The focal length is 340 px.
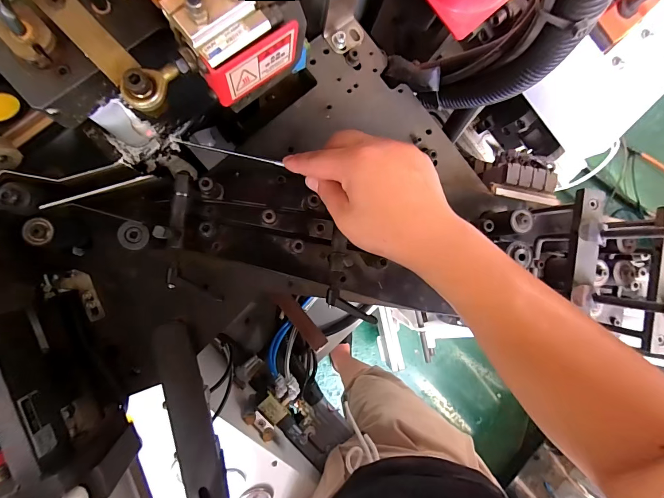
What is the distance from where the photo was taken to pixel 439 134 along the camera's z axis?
0.392m

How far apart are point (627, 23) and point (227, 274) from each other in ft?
2.028

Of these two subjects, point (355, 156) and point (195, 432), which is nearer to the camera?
point (355, 156)

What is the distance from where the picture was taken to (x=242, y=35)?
0.192 meters

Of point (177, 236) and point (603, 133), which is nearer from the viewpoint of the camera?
point (177, 236)

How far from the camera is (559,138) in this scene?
541 mm

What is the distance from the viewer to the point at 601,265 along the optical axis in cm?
35.3

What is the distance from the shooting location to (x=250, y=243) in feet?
1.142

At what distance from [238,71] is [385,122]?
21.7 centimetres

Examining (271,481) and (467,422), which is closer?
(271,481)

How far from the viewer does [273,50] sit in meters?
0.206

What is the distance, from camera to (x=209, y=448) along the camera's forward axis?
0.345 m

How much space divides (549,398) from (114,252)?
0.400 meters

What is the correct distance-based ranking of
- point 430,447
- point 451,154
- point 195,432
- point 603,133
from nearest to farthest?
point 195,432
point 451,154
point 430,447
point 603,133

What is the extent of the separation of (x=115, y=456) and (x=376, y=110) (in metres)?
0.425

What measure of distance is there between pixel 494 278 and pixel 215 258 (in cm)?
25.7

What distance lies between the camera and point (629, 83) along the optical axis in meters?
0.499

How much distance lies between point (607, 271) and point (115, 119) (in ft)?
1.644

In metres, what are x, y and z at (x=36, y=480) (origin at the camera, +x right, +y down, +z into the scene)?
(-0.210, 0.164, 0.238)

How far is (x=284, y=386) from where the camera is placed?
551mm

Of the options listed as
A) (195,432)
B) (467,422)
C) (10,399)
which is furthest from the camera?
(467,422)

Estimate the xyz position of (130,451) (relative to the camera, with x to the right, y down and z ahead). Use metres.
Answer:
(-0.190, 0.191, 0.316)

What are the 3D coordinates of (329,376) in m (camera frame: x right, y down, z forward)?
(-0.011, 0.483, 1.274)
